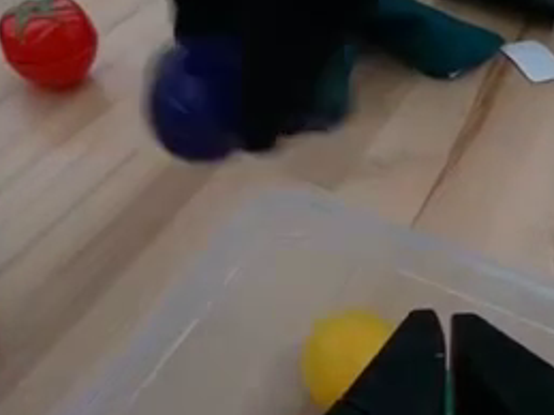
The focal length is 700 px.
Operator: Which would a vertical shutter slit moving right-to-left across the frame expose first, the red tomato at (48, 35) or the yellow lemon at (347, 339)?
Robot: the yellow lemon
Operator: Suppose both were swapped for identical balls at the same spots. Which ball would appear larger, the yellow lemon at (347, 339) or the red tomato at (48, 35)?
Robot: the yellow lemon
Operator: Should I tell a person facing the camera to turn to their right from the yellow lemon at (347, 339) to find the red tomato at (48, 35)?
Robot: yes
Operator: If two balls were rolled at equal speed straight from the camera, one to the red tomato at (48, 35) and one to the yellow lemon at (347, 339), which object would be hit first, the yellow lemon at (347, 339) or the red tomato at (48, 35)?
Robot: the yellow lemon
